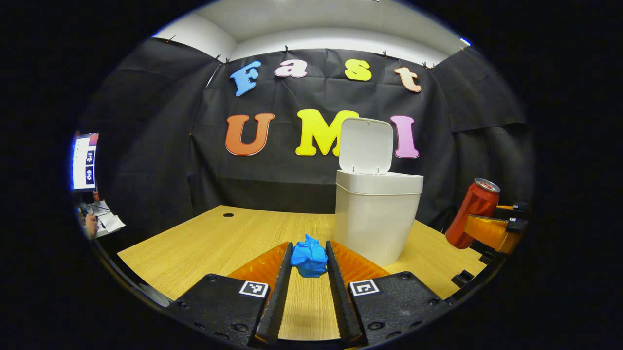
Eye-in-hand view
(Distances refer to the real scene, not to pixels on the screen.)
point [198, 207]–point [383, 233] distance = 98.4 centimetres.
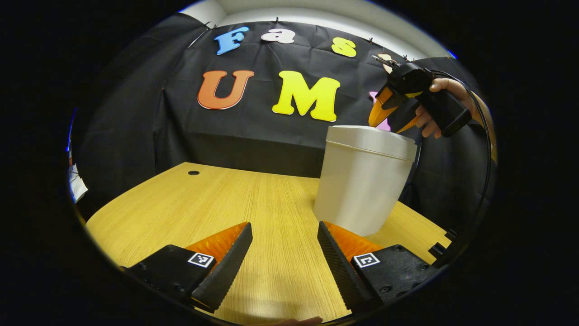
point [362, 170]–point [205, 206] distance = 37.3 centimetres.
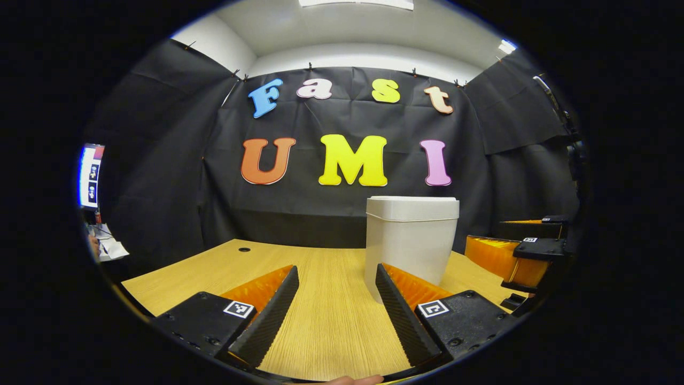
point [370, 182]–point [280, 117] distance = 63.1 centimetres.
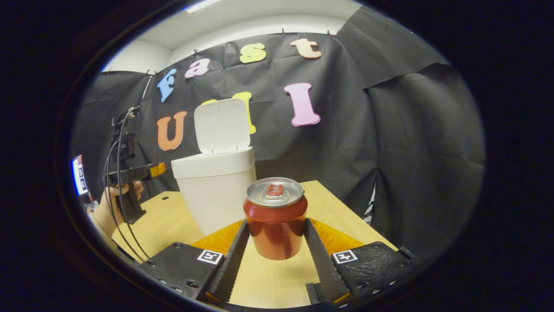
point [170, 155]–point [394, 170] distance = 143.8 centimetres.
